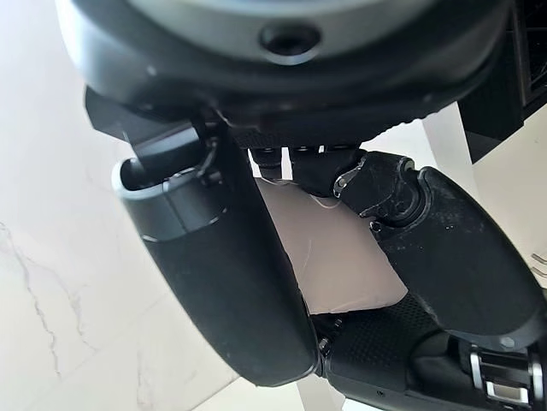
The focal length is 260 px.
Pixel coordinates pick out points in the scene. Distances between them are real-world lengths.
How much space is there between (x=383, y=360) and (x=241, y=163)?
0.124 metres

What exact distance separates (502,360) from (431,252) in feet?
0.167

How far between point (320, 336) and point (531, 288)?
10.0 cm

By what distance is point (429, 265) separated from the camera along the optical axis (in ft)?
0.358

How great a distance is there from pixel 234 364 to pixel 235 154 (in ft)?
0.226

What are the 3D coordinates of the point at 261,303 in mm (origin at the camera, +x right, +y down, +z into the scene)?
(-4, 27, 78)

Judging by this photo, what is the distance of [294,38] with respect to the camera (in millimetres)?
46

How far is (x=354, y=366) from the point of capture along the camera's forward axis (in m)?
0.136

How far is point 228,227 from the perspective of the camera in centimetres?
6.9

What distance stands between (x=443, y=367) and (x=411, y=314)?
27mm

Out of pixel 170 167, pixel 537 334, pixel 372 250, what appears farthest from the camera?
pixel 372 250

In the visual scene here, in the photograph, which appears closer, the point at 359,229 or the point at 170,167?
the point at 170,167

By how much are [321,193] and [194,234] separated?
2.64 inches

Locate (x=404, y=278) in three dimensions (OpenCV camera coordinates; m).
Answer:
(0.059, 0.029, 0.115)

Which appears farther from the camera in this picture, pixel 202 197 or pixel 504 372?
pixel 504 372

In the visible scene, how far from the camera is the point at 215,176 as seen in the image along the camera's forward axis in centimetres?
6.5

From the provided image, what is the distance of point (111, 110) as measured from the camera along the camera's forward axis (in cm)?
5.8

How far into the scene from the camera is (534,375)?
9.4 cm

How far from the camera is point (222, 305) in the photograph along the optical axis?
7.6 centimetres

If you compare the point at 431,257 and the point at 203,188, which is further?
the point at 431,257

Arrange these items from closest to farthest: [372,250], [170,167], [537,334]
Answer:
[170,167] → [537,334] → [372,250]

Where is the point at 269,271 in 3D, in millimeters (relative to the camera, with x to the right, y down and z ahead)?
(-1, 18, 78)

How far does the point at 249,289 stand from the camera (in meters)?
0.075
